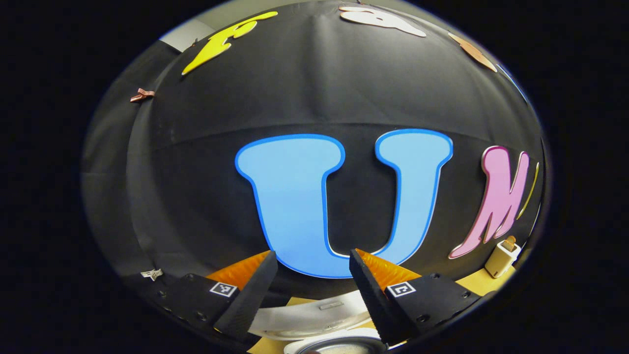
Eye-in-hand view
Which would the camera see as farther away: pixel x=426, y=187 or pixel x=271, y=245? pixel x=271, y=245
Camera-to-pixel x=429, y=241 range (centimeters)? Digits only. 22.0
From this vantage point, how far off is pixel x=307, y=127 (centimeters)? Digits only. 20.9
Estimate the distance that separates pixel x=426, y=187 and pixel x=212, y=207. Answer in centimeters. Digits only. 39.4
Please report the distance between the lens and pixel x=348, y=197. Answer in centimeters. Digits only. 22.1
